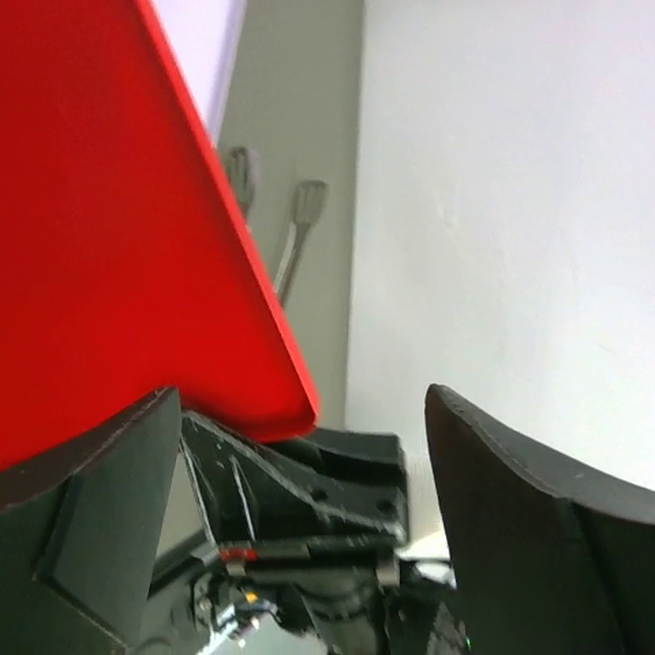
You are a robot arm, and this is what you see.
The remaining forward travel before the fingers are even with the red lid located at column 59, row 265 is 0.080 m.
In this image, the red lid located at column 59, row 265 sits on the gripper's left.
